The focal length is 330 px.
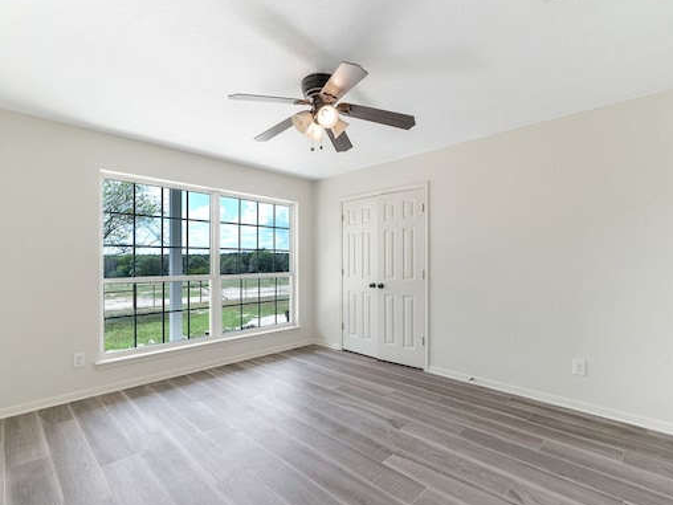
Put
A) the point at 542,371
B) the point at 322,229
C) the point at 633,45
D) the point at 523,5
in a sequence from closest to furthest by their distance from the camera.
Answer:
1. the point at 523,5
2. the point at 633,45
3. the point at 542,371
4. the point at 322,229

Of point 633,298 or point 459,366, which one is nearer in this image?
point 633,298

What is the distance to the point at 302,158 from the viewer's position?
391cm

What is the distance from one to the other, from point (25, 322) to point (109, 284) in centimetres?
68

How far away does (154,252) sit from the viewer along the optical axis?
3541 millimetres

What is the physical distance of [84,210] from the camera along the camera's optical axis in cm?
298

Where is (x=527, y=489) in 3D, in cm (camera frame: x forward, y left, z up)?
(179, -104, -130)

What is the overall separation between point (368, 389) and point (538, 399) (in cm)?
151

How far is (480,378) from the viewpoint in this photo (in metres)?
3.31

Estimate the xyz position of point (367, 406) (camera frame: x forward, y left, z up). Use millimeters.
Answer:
(2804, -262, -1329)

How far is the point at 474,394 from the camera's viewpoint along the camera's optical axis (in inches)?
121

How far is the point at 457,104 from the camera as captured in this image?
264cm

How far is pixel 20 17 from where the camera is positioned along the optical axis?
1.65 metres

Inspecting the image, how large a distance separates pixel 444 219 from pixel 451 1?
7.50ft

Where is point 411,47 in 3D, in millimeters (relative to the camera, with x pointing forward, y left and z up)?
(1915, -429, 1190)

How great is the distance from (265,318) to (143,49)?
3.45m

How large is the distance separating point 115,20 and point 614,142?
350 cm

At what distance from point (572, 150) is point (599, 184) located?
0.36 meters

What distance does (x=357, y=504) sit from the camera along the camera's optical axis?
1665 millimetres

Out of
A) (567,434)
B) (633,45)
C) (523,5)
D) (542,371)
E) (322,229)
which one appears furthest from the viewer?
(322,229)

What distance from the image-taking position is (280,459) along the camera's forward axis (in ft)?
6.67

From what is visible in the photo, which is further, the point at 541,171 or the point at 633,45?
the point at 541,171

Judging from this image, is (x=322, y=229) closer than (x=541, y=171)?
No
